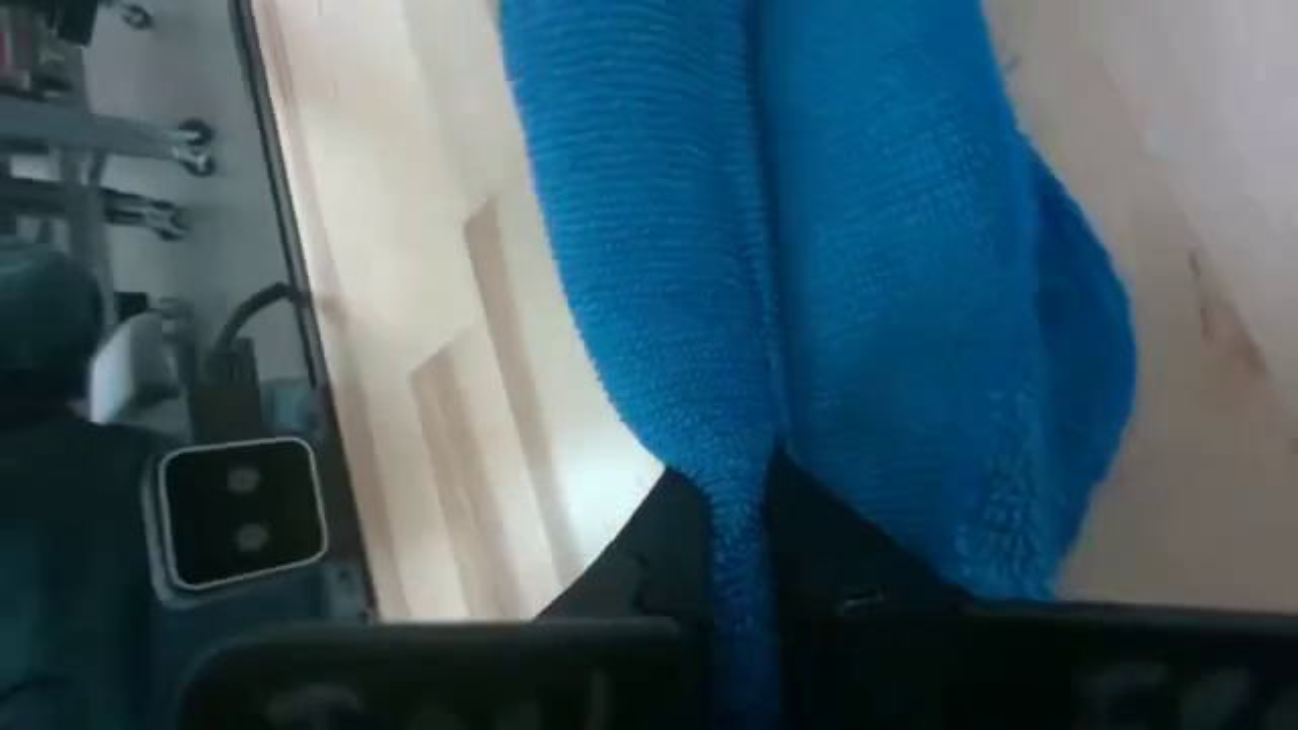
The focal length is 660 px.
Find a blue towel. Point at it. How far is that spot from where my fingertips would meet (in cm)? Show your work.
Where the fingertips would meet: at (709, 478), depth ≈ 10.9 cm
Blue towel: at (844, 290), depth ≈ 9.7 cm
Ahead = object depth - fingertip depth = 9.7 - 10.9 = -1.2 cm
Right of the fingertips ≈ 1.9 cm
Down from the fingertips ≈ -3.0 cm
Straight-line distance = sqrt(ahead^2 + right^2 + down^2) = sqrt((-1.2)^2 + 1.9^2 + (-3.0)^2) = 3.7 cm
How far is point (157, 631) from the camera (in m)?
0.185
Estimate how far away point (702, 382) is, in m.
0.096
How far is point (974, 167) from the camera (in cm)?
8.6
